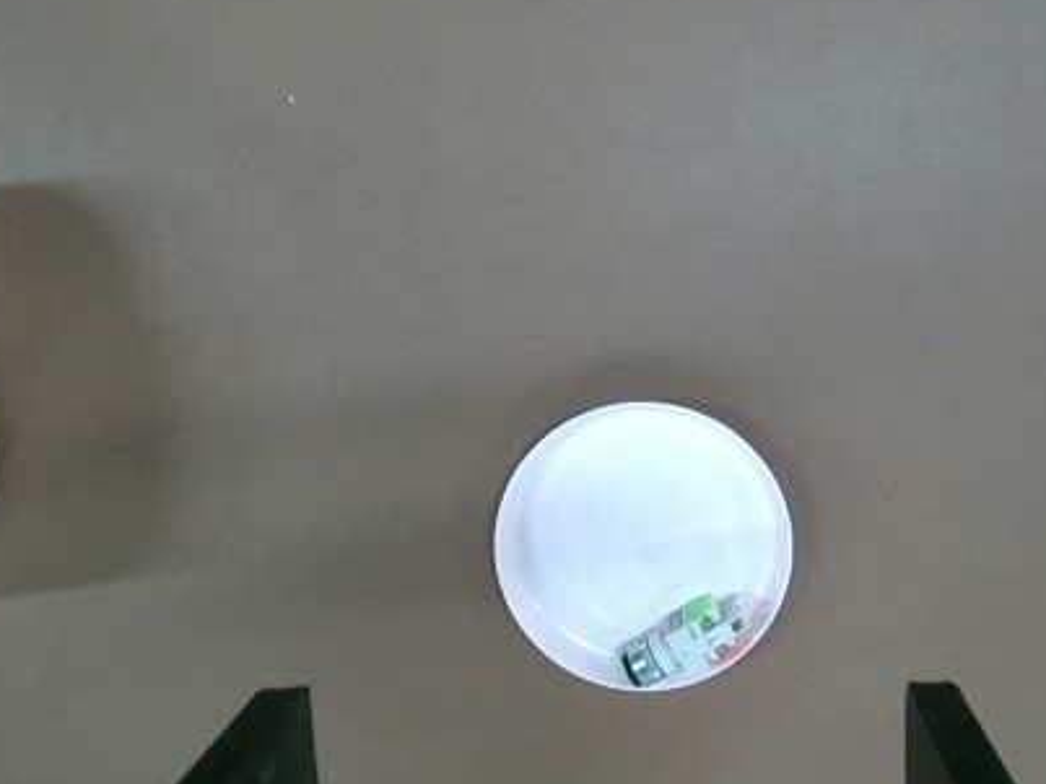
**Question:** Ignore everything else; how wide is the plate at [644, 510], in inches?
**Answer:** Maybe 7.2 in.

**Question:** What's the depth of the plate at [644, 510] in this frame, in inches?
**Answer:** That's 24.9 in.

